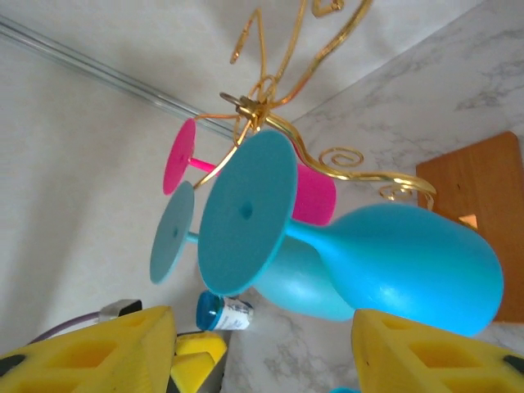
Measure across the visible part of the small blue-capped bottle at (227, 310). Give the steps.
Physical size ≈ 12.8 cm
Endpoints: (196, 310), (252, 310)
Size in pixels = 252 − 196 = 56 px
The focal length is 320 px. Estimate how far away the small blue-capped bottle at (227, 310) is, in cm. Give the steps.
Distance = focal length × physical size ÷ size in pixels = 320 × 12.8 ÷ 56 = 73.1 cm
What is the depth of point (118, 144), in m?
0.811
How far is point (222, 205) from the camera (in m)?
0.162
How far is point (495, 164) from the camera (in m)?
0.370
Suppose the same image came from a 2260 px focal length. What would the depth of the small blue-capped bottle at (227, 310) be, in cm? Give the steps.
Distance = focal length × physical size ÷ size in pixels = 2260 × 12.8 ÷ 56 = 516.6 cm
